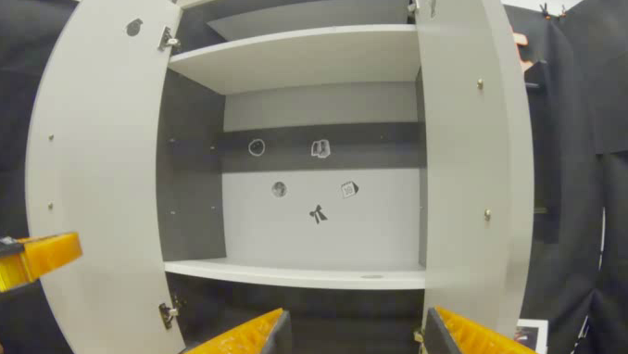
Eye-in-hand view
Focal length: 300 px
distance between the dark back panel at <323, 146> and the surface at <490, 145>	567 mm
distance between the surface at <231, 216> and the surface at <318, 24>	596 mm
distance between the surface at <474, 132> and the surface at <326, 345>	561 mm
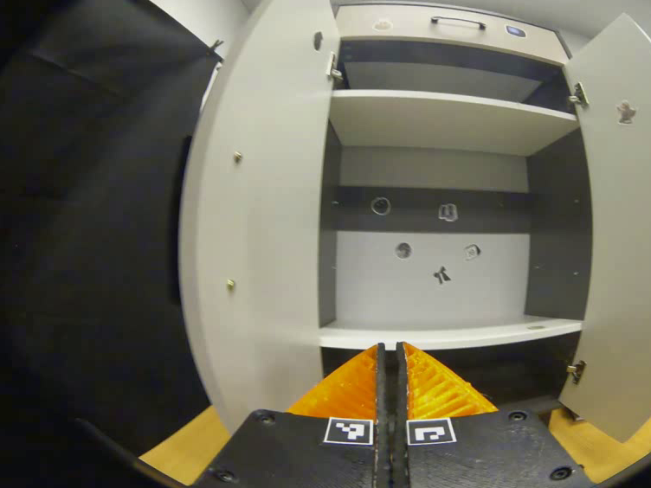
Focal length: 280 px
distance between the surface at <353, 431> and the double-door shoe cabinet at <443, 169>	661 mm
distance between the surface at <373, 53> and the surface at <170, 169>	665 mm
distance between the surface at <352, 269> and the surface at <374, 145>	341 mm
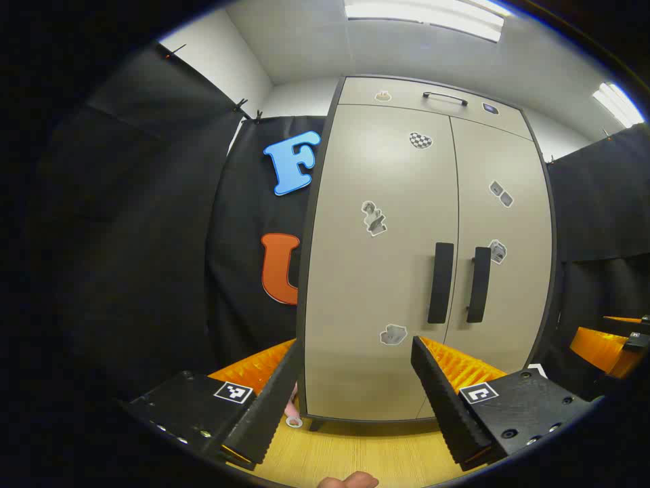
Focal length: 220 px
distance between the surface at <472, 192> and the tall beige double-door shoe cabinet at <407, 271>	200 mm
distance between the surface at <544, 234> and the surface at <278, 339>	900 mm
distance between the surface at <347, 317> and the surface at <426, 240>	188 mm
